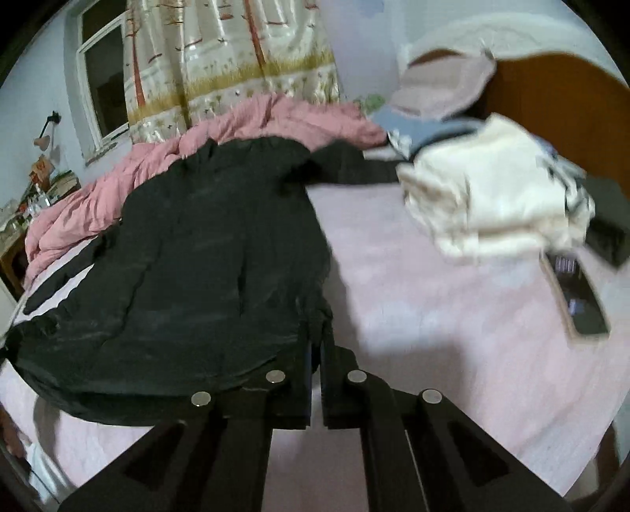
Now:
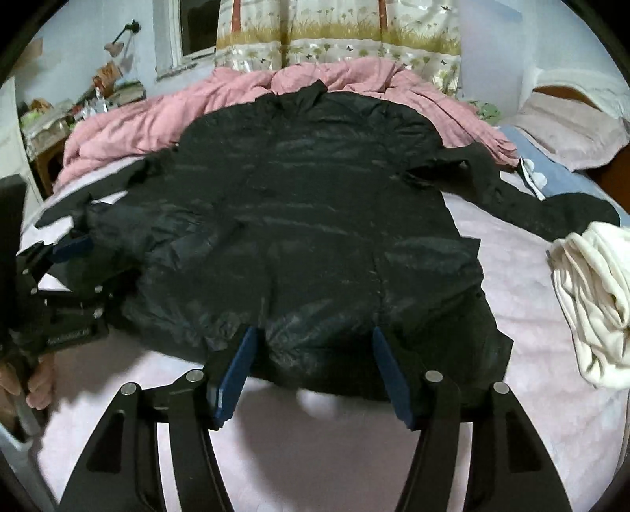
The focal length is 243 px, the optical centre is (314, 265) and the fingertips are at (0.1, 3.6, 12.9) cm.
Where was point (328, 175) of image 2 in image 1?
[225, 208]
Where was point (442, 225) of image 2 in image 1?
[304, 214]
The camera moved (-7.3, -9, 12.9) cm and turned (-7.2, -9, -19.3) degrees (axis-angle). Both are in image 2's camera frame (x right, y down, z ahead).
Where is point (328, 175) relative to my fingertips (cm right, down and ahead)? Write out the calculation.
In image 1: (225, 208)
Lens distortion: too large to triangulate
Estimated depth ≈ 31.0 cm
Right of the camera ≈ 2.0 cm
Down from the camera ≈ -12.1 cm
Offset = (right, down, depth) − fingertips = (2.0, -12.1, 31.0) − (0.1, 3.6, 12.9) = (1.9, -15.7, 18.1) cm
Would the fingertips close on that exact spot? no
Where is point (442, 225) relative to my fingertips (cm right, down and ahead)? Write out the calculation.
In image 1: (304, 214)
Lens distortion: too large to triangulate
Estimated depth ≈ 23.3 cm
Right of the camera ≈ 13.9 cm
Down from the camera ≈ -4.3 cm
Offset = (right, down, depth) − fingertips = (13.9, -4.3, 23.3) − (0.1, 3.6, 12.9) = (13.8, -7.9, 10.4) cm
Would the fingertips close on that exact spot? no
